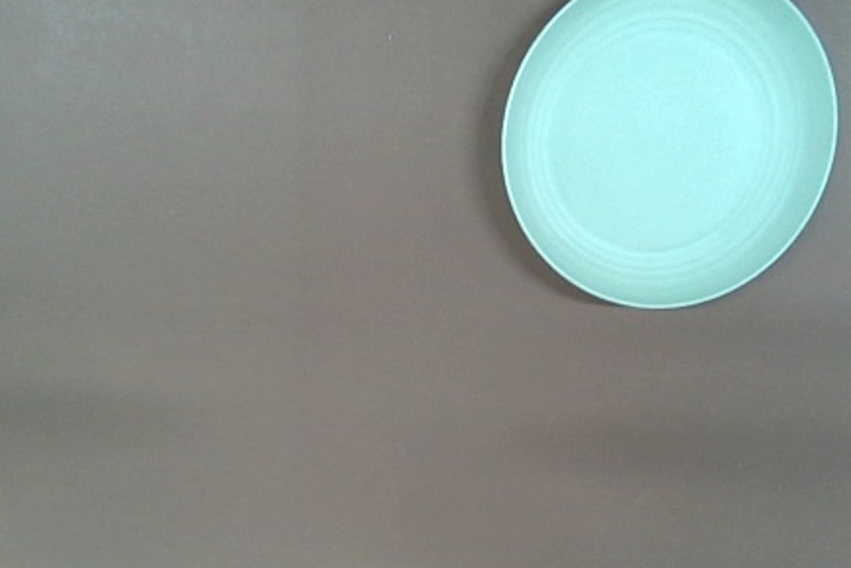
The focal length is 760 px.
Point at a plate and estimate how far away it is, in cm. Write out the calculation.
Position in the image: (671, 113)
Edges: (504, 133), (836, 133)
Size in pixels = 836 − 504 = 332 px
Physical size ≈ 22.3 cm
Distance = focal length × physical size / size in pixels = 760 × 22.3 / 332 = 51.0 cm
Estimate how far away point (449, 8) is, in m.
0.51
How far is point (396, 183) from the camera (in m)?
0.54
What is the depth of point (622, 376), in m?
0.58
